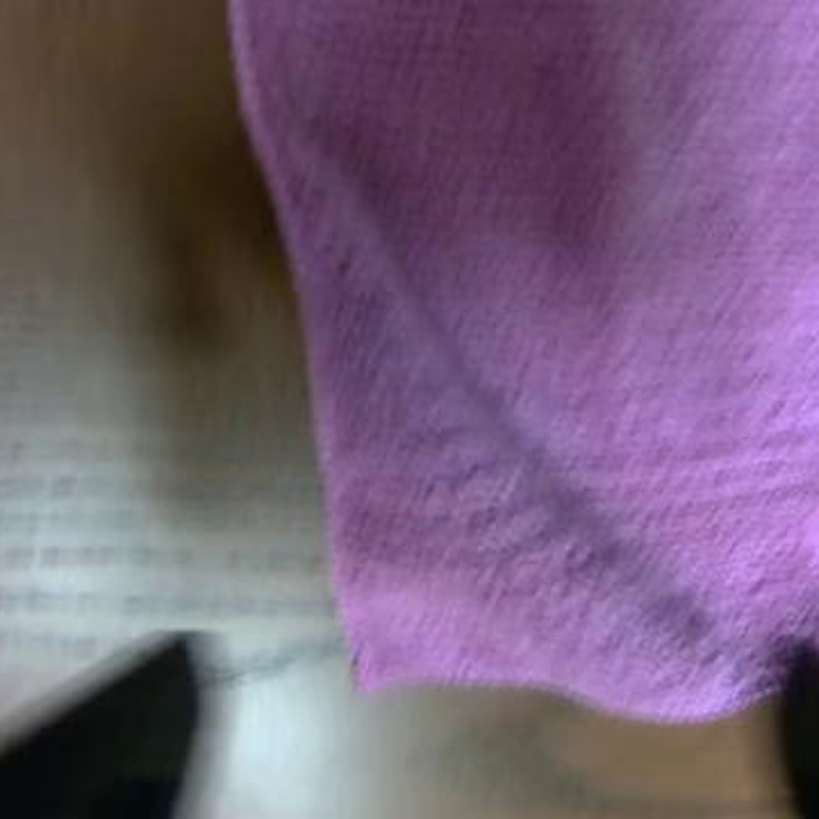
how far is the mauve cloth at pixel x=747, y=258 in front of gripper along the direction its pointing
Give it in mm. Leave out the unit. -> 96
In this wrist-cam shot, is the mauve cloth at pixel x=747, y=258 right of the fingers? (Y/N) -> Y.
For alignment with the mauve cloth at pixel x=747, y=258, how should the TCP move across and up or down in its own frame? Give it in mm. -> right: 61 / up: 30
